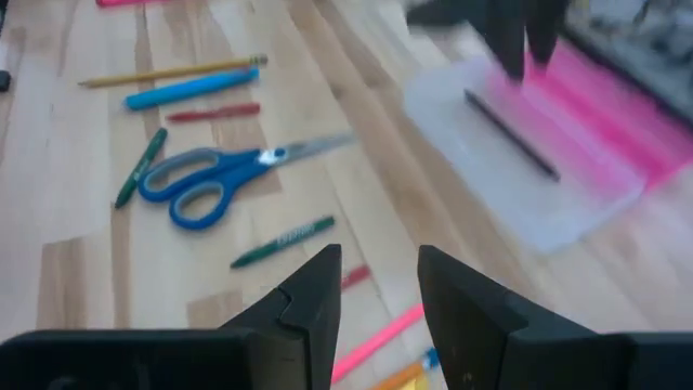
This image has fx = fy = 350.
fingertip distance (the yellow pencil near (x=258, y=60)): 36.7 cm
the blue pen near (x=165, y=95) offset left or right: left 19.0 cm
the black pen near (x=539, y=161) depth value: 36.0 cm
left or right the scissors near (x=242, y=166): left
fingertip plane to the scissors near (x=242, y=166): 20.0 cm
sideways offset of the black pen near (x=539, y=161) from fingertips: right 18.6 cm
